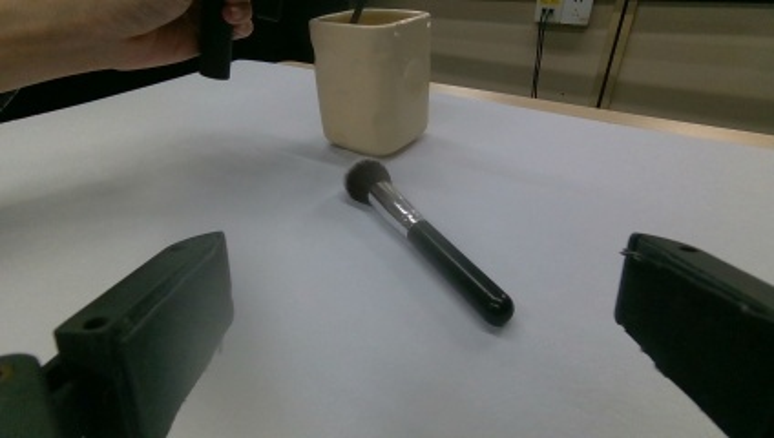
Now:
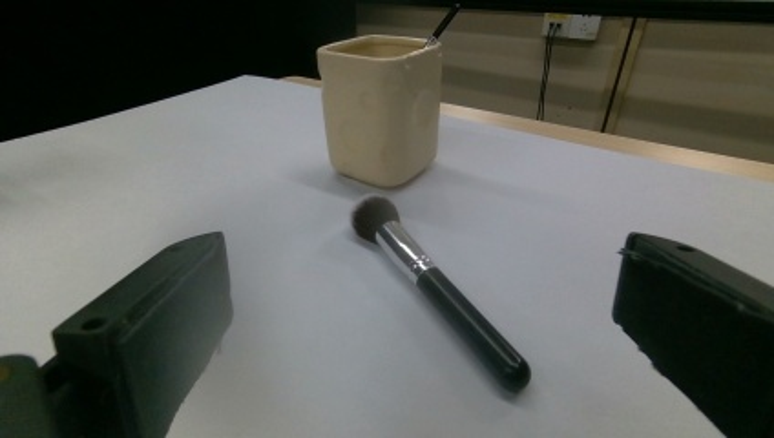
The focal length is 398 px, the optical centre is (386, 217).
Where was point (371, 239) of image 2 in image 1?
[364, 201]
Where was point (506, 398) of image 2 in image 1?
[490, 331]
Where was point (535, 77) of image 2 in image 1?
[528, 63]
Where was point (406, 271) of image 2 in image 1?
[397, 225]
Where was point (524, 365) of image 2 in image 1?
[508, 301]
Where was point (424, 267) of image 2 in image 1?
[414, 220]
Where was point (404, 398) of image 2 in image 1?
[395, 334]
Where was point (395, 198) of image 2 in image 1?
[387, 163]
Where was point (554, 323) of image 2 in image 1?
[537, 269]
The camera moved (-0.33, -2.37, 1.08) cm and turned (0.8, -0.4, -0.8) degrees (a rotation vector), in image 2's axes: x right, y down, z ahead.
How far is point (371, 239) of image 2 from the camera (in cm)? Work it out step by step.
Match in image 1: (364, 201)
Lens distortion: small
Without the rotation = (364, 201) rotated by (-0.8, 0.4, 0.8) degrees = (367, 206)
Disparity in y = 206 - 239 = -33 px
Pixels from centre = 206 - 217 = -11 px
Depth = (focal length * move down - pixels from centre * move ahead) / disparity = (398 * (-2.37) - (-11) * 1.08) / (-33) = (-943.26 - (-11.88)) / (-33) = -931.38 / (-33) = 28.2 cm
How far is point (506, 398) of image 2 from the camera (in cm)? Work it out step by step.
Match in image 1: (490, 331)
Lens distortion: small
Without the rotation = (490, 331) rotated by (-0.8, 0.4, 0.8) degrees = (492, 339)
Disparity in y = 339 - 398 = -59 px
Pixels from centre = 339 - 217 = 122 px
Depth = (focal length * move down - pixels from centre * move ahead) / disparity = (398 * (-2.37) - 122 * 1.08) / (-59) = (-943.26 - 131.76) / (-59) = -1075.02 / (-59) = 18.2 cm
